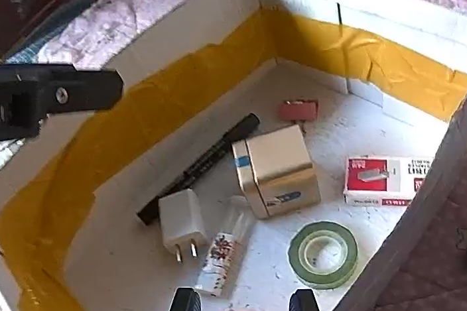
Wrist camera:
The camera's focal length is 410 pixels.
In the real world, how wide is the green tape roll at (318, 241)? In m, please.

0.048 m

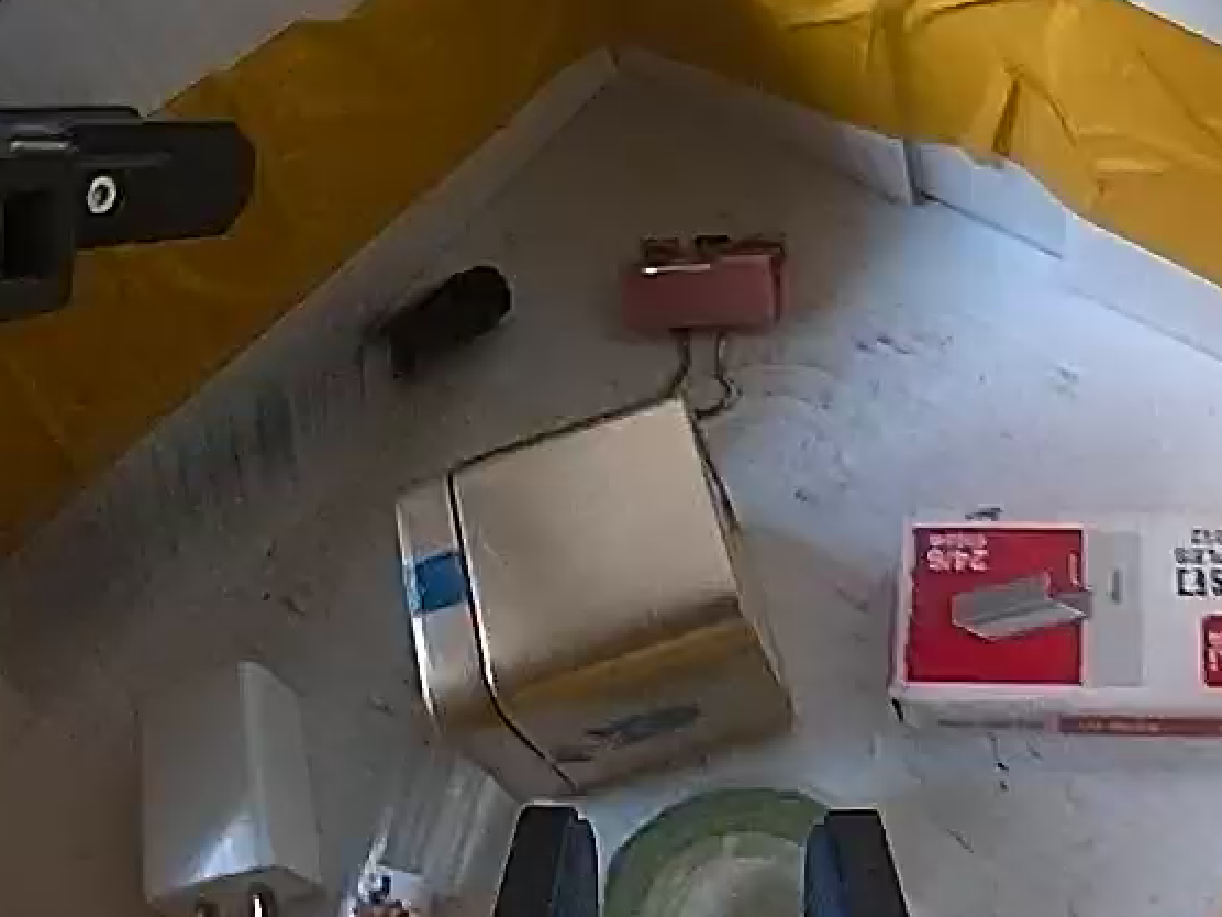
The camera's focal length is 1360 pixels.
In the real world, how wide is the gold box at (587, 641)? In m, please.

0.052 m

